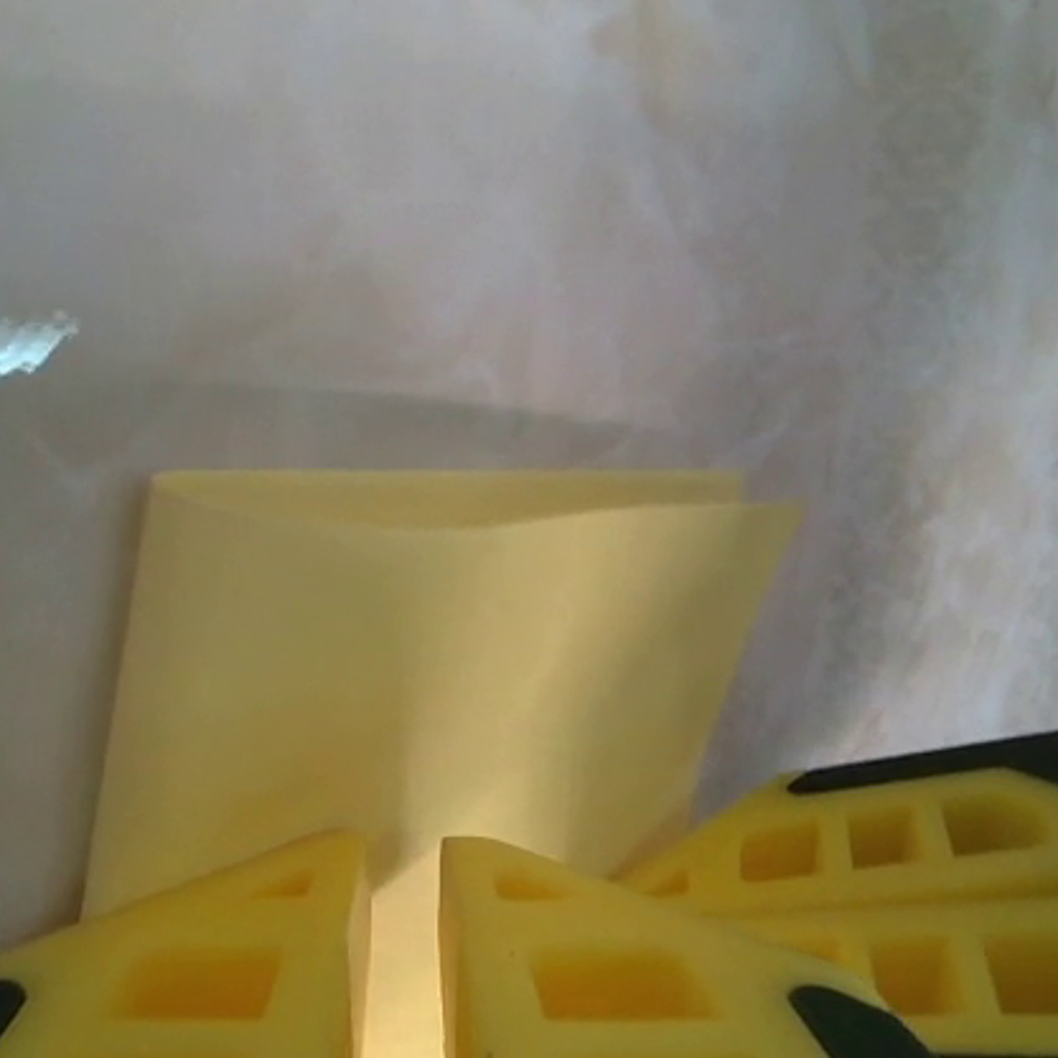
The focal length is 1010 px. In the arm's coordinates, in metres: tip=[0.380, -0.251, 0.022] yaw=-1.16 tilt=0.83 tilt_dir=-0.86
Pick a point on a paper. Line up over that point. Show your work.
Paper: pixel (441, 637)
Going straight down, the gripper lands at: (364, 858)
Error right in the image ~ 0.009 m
Error up in the image ~ 0.021 m
Image right, in the arm's axes = (cos(yaw), sin(yaw)) = (cos(-1.16), sin(-1.16)) = (0.399, -0.917)
Image up, in the arm's axes = (-sin(yaw), cos(yaw)) = (0.917, 0.399)
Move = error right * image right + error up * image up = 0.009 * (0.399, -0.917) + 0.021 * (0.917, 0.399) = (0.023, 0.000) m
Target = tip + move = (0.380, -0.251) + (0.023, 0.000) = (0.403, -0.251) m
Distance to move = sqrt(0.023**2 + 0.000**2) = 0.023 m
Already lined up (within 0.02 m)? 0.023 >= 0.02, so no
